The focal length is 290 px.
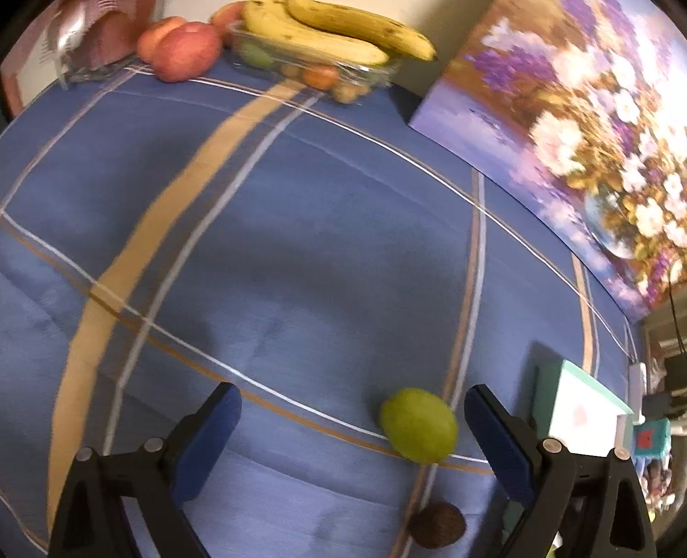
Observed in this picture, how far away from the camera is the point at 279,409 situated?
0.139 meters

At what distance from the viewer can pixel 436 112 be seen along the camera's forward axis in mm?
255

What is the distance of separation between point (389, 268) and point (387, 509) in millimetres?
161

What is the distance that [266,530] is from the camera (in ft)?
0.351

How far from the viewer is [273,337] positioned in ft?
0.500

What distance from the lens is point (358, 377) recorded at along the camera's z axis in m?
0.159

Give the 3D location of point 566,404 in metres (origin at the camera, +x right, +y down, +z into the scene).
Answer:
(0.233, 0.125, 0.206)

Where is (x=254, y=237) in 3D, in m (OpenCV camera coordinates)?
(-0.055, -0.027, 0.171)

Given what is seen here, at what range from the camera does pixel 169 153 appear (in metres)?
0.174

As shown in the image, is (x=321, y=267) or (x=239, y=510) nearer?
(x=239, y=510)

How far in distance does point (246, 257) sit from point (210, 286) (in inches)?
1.11

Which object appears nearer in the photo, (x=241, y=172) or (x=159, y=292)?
(x=159, y=292)

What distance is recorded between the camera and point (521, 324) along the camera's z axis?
21.7cm

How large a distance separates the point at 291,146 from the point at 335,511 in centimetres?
25.8

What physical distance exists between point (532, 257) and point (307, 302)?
0.816ft

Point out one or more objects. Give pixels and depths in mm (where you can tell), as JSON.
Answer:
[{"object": "flower painting", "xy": [577, 116]}, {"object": "dark brown fruit", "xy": [436, 524], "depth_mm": 113}]

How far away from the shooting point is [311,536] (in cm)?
11.2

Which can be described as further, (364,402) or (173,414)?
(364,402)
